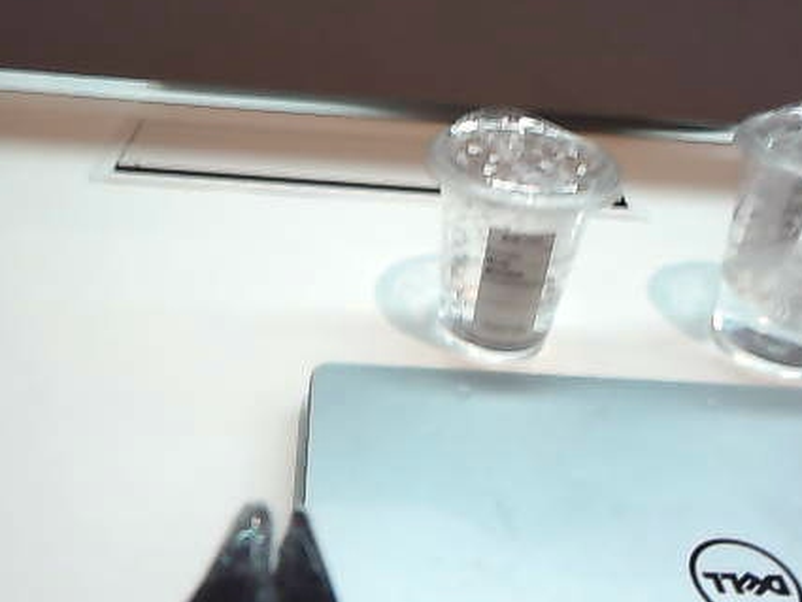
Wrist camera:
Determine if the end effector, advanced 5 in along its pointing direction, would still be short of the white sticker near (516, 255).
Yes
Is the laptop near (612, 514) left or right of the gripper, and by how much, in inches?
4.2 in right
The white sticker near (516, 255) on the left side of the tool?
No
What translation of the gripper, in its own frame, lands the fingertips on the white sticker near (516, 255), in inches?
3.2 in right, 5.7 in down and 11.1 in forward
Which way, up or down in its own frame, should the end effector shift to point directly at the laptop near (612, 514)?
Down
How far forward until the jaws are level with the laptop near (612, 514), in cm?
17.3 cm
